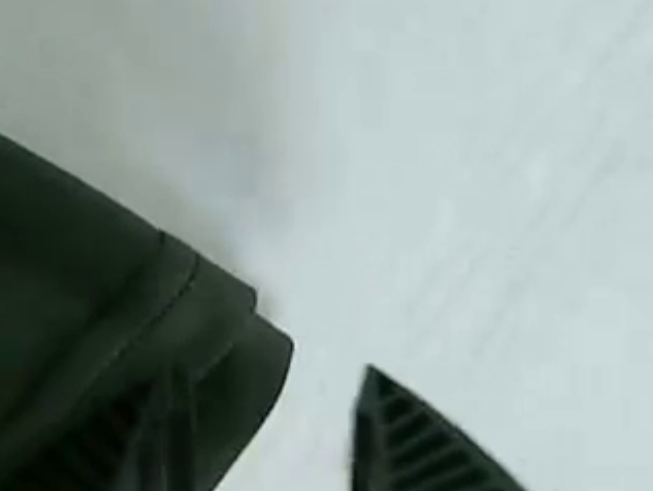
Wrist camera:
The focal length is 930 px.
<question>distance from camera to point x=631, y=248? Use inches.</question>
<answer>6.5 in</answer>
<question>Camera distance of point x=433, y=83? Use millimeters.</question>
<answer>152 mm</answer>
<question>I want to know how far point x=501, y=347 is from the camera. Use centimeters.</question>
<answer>16.6 cm</answer>
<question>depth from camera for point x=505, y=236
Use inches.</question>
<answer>6.3 in</answer>
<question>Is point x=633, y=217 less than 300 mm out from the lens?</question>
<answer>yes</answer>
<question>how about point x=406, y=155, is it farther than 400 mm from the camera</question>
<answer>no</answer>
